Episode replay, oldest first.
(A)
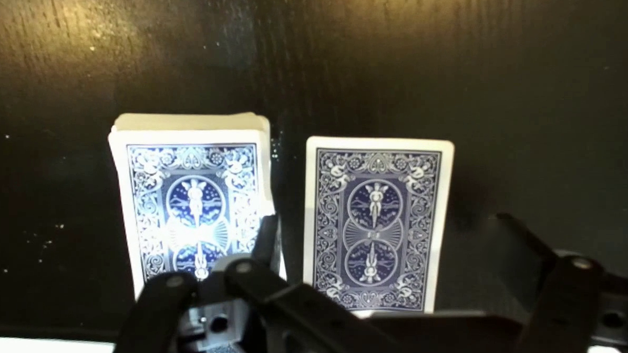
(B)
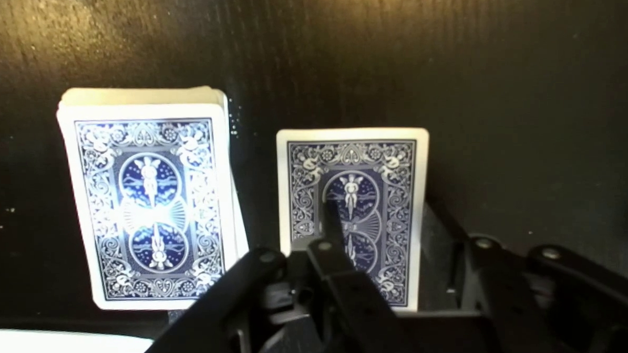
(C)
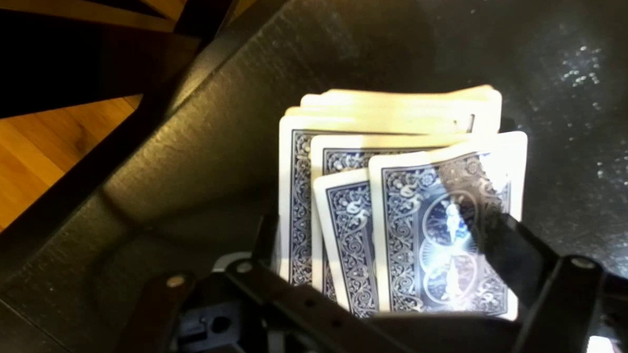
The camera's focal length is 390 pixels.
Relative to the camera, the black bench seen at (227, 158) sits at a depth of 159 mm.
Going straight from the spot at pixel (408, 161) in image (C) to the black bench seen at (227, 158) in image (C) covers 73 mm.
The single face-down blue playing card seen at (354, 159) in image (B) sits 166 mm from the camera.
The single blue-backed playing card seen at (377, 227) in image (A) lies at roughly 178 mm from the camera.
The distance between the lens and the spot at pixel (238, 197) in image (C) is 164 mm.
